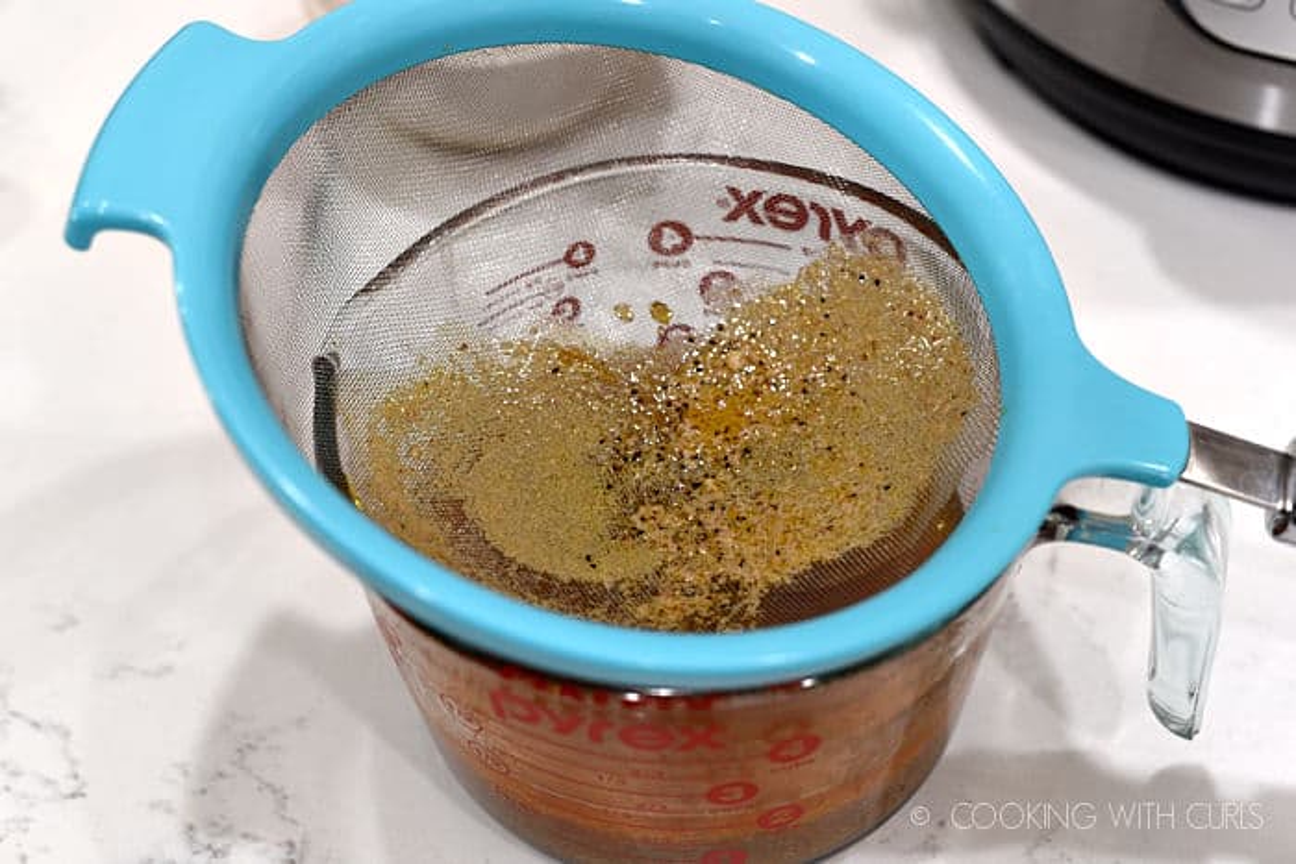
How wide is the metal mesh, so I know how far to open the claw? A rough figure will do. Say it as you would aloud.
One hundred sixty-two millimetres.

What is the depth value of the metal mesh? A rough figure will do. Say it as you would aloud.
Five hundred twenty millimetres.

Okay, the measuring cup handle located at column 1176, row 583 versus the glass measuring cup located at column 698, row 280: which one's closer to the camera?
The measuring cup handle.

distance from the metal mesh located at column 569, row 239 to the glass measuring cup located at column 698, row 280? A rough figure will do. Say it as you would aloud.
Thirty-two millimetres.

